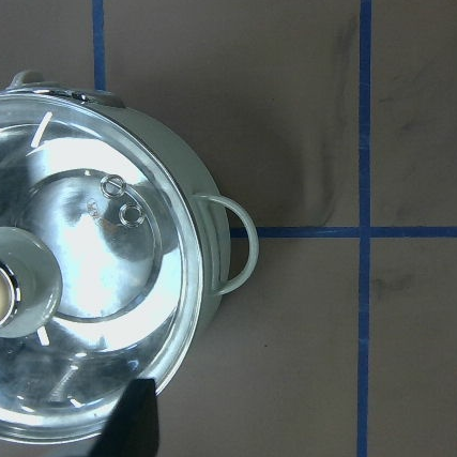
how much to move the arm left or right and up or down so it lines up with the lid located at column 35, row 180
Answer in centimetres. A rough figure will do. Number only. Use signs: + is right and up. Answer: -19, 5
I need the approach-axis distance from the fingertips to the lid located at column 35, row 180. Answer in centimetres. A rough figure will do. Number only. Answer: 23
